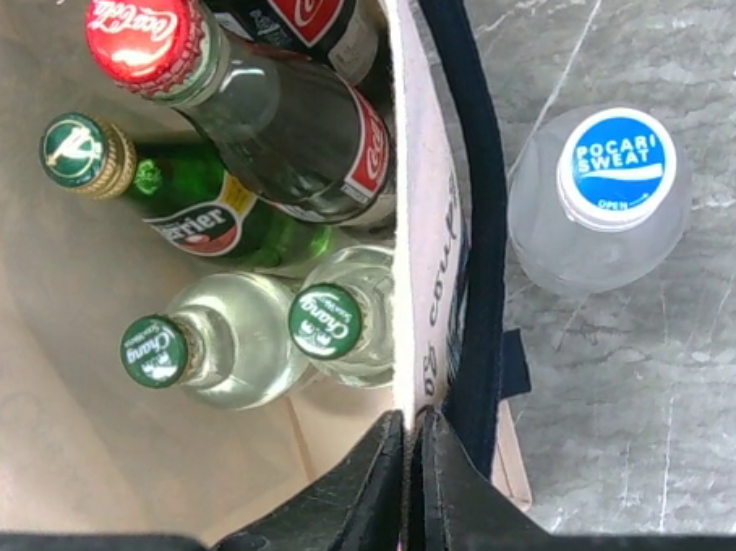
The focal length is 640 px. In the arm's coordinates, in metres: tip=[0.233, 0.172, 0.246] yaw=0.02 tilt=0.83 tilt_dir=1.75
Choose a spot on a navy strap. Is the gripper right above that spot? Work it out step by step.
Navy strap: at (472, 407)
Where the gripper would land: (412, 427)
Gap right in the image ≈ 0.012 m
Gap up in the image ≈ 0.002 m
Image right, in the arm's axes = (cos(yaw), sin(yaw)) = (cos(0.02), sin(0.02)) = (1.000, 0.020)
Image up, in the arm's axes = (-sin(yaw), cos(yaw)) = (-0.020, 1.000)
Move = gap right × image right + gap up × image up = 0.012 × (1.000, 0.020) + 0.002 × (-0.020, 1.000) = (0.012, 0.002) m
New position = tip + move = (0.233, 0.172) + (0.012, 0.002) = (0.245, 0.174) m
Length of the move = √(0.012² + 0.002²) = 0.012 m
Lined up (within 0.02 m)? 0.012 < 0.02, so yes
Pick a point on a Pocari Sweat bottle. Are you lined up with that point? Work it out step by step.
Pocari Sweat bottle: at (602, 193)
Where the gripper would land: (412, 427)
Gap right in the image ≈ 0.045 m
Gap up in the image ≈ 0.058 m
Image right, in the arm's axes = (cos(yaw), sin(yaw)) = (cos(0.02), sin(0.02)) = (1.000, 0.020)
Image up, in the arm's axes = (-sin(yaw), cos(yaw)) = (-0.020, 1.000)
Move = gap right × image right + gap up × image up = 0.045 × (1.000, 0.020) + 0.058 × (-0.020, 1.000) = (0.044, 0.059) m
New position = tip + move = (0.233, 0.172) + (0.044, 0.059) = (0.277, 0.231) m
Length of the move = √(0.044² + 0.059²) = 0.074 m
Lined up (within 0.02 m)? 0.074 ≥ 0.02, so no
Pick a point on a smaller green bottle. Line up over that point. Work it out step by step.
Smaller green bottle: at (172, 177)
Where the gripper would land: (412, 427)
Gap right in the image ≈ -0.114 m
Gap up in the image ≈ 0.079 m
Image right, in the arm's axes = (cos(yaw), sin(yaw)) = (cos(0.02), sin(0.02)) = (1.000, 0.020)
Image up, in the arm's axes = (-sin(yaw), cos(yaw)) = (-0.020, 1.000)
Move = gap right × image right + gap up × image up = -0.114 × (1.000, 0.020) + 0.079 × (-0.020, 1.000) = (-0.116, 0.077) m
New position = tip + move = (0.233, 0.172) + (-0.116, 0.077) = (0.117, 0.249) m
Length of the move = √((-0.116)² + 0.077²) = 0.139 m
Lined up before moving (within 0.02 m)? 0.139 ≥ 0.02, so no
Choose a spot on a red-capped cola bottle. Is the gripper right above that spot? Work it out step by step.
Red-capped cola bottle: at (295, 133)
Where the gripper would land: (412, 427)
Gap right in the image ≈ -0.050 m
Gap up in the image ≈ 0.084 m
Image right, in the arm's axes = (cos(yaw), sin(yaw)) = (cos(0.02), sin(0.02)) = (1.000, 0.020)
Image up, in the arm's axes = (-sin(yaw), cos(yaw)) = (-0.020, 1.000)
Move = gap right × image right + gap up × image up = -0.050 × (1.000, 0.020) + 0.084 × (-0.020, 1.000) = (-0.052, 0.083) m
New position = tip + move = (0.233, 0.172) + (-0.052, 0.083) = (0.181, 0.255) m
Length of the move = √((-0.052)² + 0.083²) = 0.098 m
Lined up (within 0.02 m)? 0.098 ≥ 0.02, so no
